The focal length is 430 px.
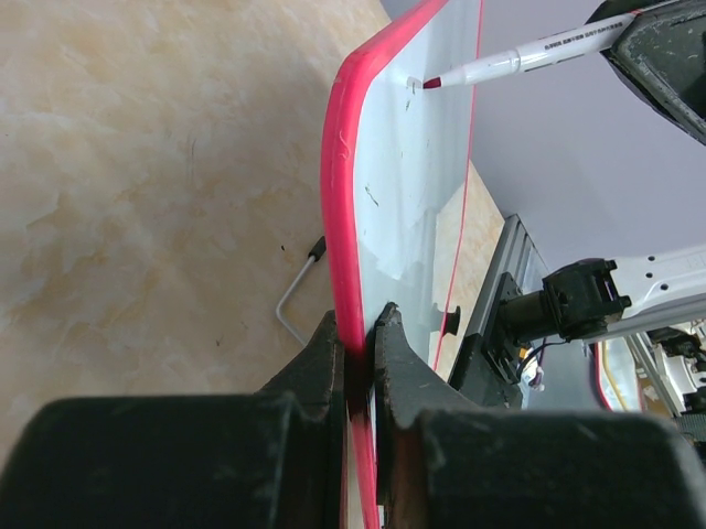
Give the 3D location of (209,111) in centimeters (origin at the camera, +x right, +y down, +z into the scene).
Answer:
(-11.3, -11.6, 32.3)

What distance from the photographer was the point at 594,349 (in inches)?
35.84

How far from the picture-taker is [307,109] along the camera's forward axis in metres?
0.425

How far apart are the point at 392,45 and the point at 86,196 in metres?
0.197

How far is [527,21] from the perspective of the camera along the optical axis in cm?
67.7

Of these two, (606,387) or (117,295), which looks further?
(606,387)

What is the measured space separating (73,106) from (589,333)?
0.543 m

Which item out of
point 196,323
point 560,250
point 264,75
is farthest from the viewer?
point 560,250

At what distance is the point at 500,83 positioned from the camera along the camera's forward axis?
733mm

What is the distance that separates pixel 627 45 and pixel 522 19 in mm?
632

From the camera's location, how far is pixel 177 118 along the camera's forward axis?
0.978 ft

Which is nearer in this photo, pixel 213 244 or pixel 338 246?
pixel 338 246

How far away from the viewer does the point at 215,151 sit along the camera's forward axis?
0.316m

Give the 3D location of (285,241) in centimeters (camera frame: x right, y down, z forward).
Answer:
(-5.8, -1.8, 34.0)

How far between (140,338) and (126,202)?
0.266ft

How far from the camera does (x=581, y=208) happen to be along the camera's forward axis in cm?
78.6

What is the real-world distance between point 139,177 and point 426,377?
24.0 centimetres

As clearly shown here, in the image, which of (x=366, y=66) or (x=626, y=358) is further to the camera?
(x=626, y=358)

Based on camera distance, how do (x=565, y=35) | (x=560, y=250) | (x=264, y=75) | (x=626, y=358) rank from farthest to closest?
(x=626, y=358)
(x=560, y=250)
(x=264, y=75)
(x=565, y=35)

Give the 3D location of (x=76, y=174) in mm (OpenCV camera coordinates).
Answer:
(-154, -49, 233)

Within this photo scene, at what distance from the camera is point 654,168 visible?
2.312 feet

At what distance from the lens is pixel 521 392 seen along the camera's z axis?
0.567 metres

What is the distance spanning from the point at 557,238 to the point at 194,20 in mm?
727
